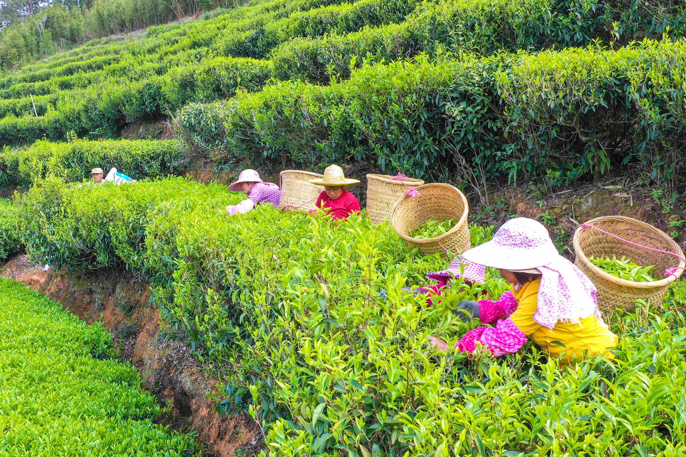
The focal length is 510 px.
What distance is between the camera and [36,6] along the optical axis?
55.3 meters

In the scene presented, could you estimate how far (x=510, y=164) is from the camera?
5.62 meters

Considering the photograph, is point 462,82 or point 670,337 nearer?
point 670,337

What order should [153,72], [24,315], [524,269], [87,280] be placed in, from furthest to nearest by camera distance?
[153,72]
[87,280]
[24,315]
[524,269]

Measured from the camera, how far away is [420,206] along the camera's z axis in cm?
473

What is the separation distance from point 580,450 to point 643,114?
148 inches

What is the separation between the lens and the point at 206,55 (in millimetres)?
16185

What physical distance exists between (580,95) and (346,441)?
403cm

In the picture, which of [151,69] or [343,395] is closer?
[343,395]

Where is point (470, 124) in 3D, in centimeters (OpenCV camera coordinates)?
(132, -109, 566)

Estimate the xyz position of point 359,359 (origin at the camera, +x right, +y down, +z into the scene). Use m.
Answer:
(0.07, 0.58, 2.26)

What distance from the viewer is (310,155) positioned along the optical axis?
7.32 m

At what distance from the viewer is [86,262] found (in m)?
6.99

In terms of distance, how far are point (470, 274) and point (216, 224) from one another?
219 cm

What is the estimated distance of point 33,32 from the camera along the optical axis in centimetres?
4081

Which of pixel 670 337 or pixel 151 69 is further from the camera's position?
pixel 151 69

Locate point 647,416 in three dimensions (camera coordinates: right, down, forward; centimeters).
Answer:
(110, 69, 197)

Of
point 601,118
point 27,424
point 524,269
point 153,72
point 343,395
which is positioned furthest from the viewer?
point 153,72

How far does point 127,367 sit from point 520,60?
17.1 ft

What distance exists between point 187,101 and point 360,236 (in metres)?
11.3

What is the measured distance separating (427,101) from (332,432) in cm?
445

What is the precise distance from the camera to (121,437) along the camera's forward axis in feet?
12.6

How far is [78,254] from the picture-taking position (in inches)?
271
